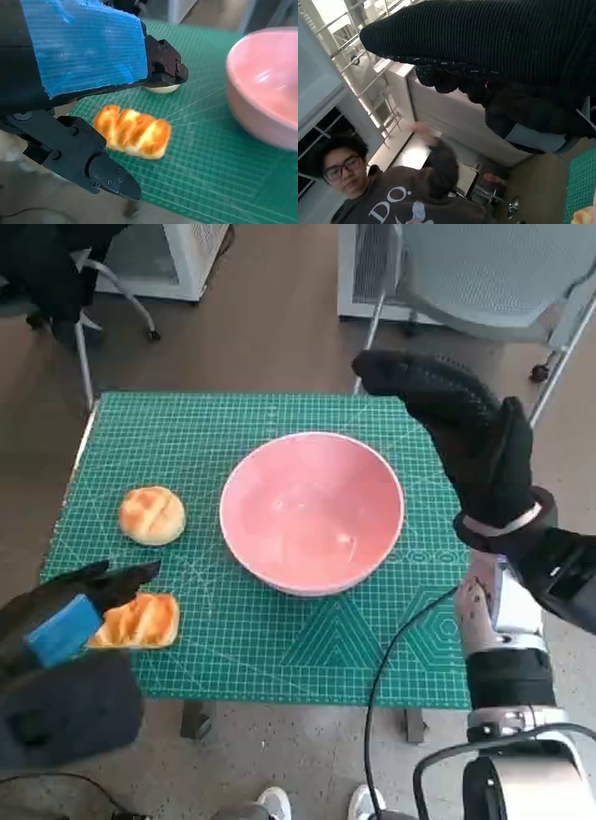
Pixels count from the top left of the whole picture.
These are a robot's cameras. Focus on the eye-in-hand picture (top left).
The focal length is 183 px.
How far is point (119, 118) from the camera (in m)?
0.25
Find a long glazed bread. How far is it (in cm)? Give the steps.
Pixel: (132, 132)
Opposite edges: (94, 119), (167, 144)
Apparent span = sqrt((167 - 94)**2 + (144 - 119)**2) = 77 px
Real span ~ 10.8 cm
Distance from the camera = focal length * real span / apparent span = 183 * 10.8 / 77 = 25.7 cm
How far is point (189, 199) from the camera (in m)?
0.23
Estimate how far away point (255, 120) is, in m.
0.22
